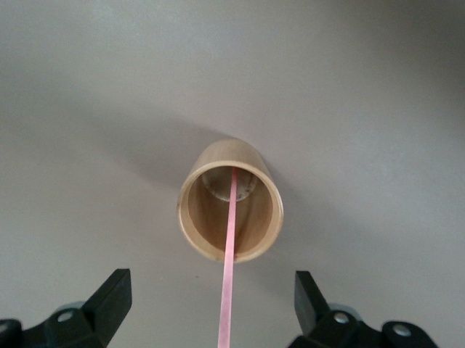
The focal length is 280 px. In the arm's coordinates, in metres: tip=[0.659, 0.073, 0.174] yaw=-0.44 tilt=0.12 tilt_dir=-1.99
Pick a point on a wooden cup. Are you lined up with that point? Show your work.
Wooden cup: pixel (204, 196)
Spot straight below the gripper: (223, 194)
Error right in the image ≈ -0.019 m
Error up in the image ≈ 0.007 m
Image right, in the arm's axes = (cos(yaw), sin(yaw)) = (cos(-0.44), sin(-0.44)) = (0.905, -0.426)
Image up, in the arm's axes = (-sin(yaw), cos(yaw)) = (0.426, 0.905)
Move = error right × image right + error up × image up = -0.019 × (0.905, -0.426) + 0.007 × (0.426, 0.905) = (-0.014, 0.014) m
New position = tip + move = (0.659, 0.073) + (-0.014, 0.014) = (0.645, 0.087) m
Length of the move = √((-0.014)² + 0.014²) = 0.01980 m
Lined up (within 0.02 m)? 0.01980 < 0.02, so yes
